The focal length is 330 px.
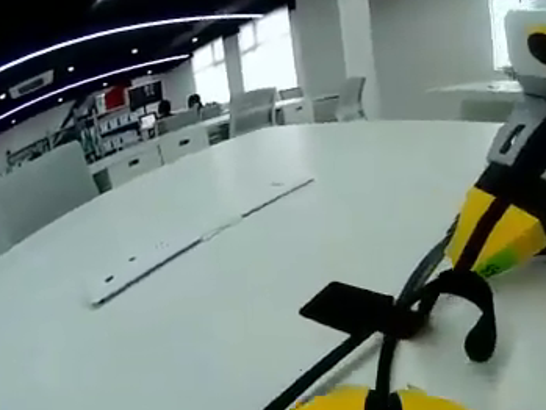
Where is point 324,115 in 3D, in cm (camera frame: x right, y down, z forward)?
(52.2, -97.3, 345.4)

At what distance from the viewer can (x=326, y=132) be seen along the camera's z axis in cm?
76.8

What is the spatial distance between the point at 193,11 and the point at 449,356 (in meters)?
6.04

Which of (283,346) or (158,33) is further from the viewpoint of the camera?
(158,33)

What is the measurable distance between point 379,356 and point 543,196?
117 mm

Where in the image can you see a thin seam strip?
[194, 235]

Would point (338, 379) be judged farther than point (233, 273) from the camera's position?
No

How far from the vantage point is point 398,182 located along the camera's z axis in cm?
34.0

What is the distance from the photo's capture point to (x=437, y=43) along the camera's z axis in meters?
4.05

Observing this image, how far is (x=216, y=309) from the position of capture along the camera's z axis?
0.21 m

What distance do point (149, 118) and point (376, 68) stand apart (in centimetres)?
371.7

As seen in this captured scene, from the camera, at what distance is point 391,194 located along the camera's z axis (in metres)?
0.31

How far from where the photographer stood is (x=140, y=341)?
192mm

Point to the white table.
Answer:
[86,377]

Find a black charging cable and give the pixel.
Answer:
(385, 343)

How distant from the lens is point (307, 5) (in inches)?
159.28

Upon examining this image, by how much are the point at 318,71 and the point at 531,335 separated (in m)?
4.64

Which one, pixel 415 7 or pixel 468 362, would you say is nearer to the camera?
pixel 468 362

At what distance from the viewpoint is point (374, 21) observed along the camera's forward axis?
462.0cm

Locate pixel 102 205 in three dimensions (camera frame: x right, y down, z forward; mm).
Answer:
(-382, -6, 657)
